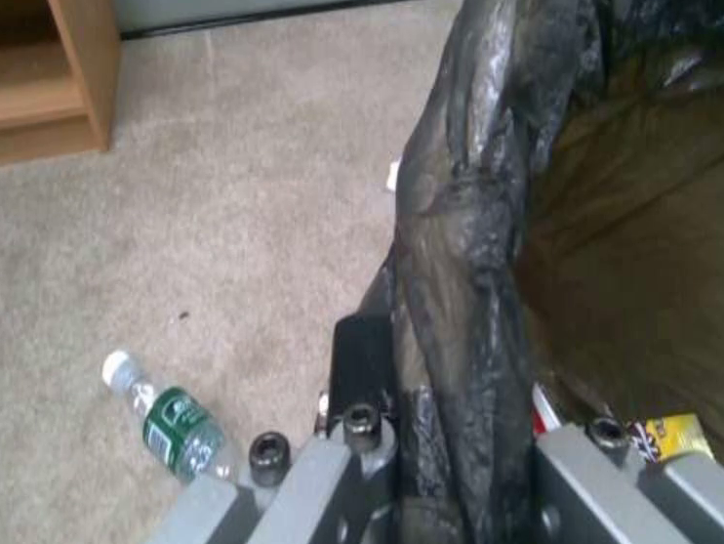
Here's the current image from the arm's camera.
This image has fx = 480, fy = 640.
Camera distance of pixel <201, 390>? around 61.7 cm
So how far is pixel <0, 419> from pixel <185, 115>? around 53.1 cm
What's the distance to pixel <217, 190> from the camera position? around 84.3 cm
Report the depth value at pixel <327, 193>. around 82.8 cm
